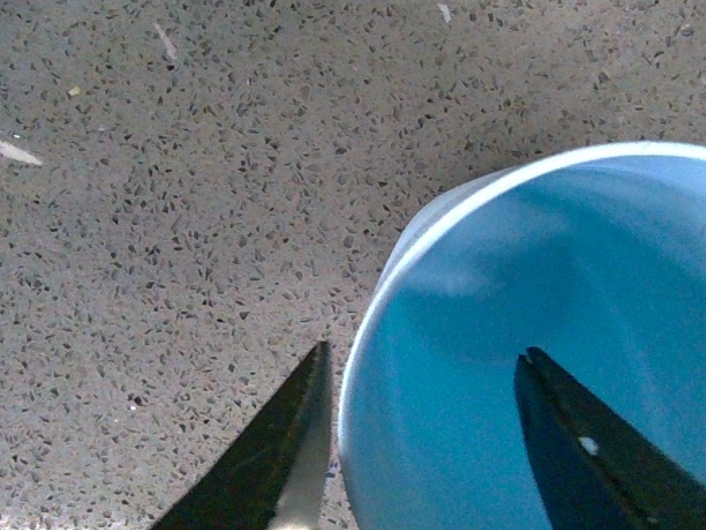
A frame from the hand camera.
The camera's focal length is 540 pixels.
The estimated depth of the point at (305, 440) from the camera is 0.08 m.
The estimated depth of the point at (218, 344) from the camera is 0.16 m.
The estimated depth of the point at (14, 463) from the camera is 0.17 m.
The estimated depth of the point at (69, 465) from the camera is 0.17 m.
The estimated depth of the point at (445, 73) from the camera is 0.16 m.
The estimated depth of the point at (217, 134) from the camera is 0.16 m.
